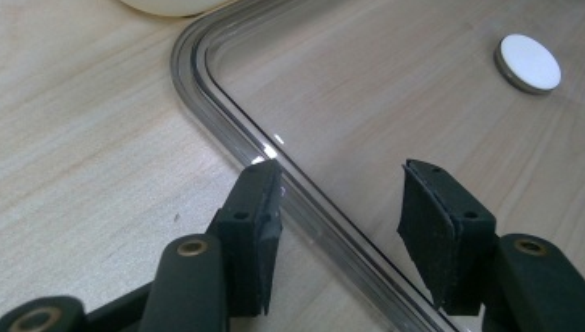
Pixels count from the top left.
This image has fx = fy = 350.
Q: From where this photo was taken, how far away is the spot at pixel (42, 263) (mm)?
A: 94 mm
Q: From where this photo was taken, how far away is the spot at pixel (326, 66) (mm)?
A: 147 mm
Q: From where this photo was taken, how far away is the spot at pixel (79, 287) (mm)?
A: 94 mm
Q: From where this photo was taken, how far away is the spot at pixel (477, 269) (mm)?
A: 69 mm
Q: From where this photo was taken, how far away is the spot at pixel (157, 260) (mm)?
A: 101 mm
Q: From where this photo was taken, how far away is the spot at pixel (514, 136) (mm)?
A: 156 mm
